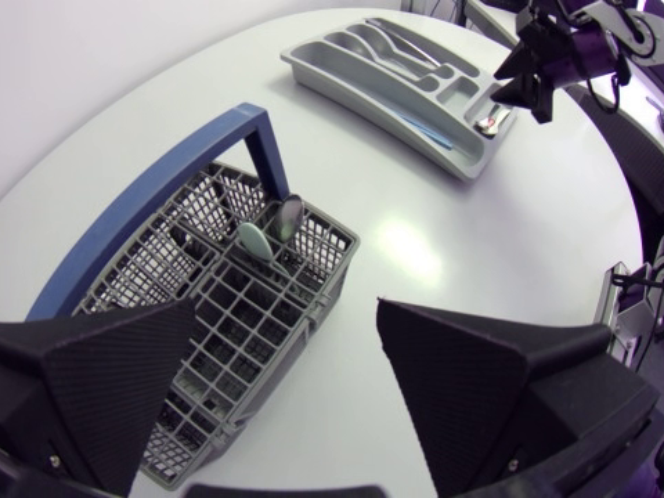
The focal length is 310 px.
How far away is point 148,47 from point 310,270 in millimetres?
598

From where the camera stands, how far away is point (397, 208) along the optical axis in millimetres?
376

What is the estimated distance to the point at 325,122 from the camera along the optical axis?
0.439m

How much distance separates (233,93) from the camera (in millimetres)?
468

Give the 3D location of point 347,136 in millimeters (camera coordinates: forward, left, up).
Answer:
(429, -26, 160)

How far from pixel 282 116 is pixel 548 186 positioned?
0.442 metres

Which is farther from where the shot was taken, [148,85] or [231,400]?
[148,85]

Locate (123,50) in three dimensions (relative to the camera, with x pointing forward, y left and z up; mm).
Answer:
(416, 391, 385)

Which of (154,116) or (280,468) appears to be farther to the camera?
(154,116)

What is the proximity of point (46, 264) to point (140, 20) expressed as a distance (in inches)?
19.09

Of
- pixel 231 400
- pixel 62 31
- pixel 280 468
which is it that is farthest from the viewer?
pixel 62 31

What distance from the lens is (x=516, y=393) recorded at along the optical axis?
4.6 cm

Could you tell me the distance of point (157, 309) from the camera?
7.5cm

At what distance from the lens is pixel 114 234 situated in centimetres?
10.2

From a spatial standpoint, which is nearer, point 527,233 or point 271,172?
point 271,172

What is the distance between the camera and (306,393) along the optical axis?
277 millimetres

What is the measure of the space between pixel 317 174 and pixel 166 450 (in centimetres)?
34.2

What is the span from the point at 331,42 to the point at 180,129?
1.044ft

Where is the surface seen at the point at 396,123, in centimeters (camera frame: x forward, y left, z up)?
(38.9, -9.0, 16.4)

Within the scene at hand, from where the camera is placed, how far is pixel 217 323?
0.599ft

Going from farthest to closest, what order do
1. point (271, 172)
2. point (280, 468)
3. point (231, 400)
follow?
1. point (280, 468)
2. point (271, 172)
3. point (231, 400)

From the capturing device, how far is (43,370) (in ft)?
0.107

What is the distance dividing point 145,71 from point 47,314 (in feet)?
2.062
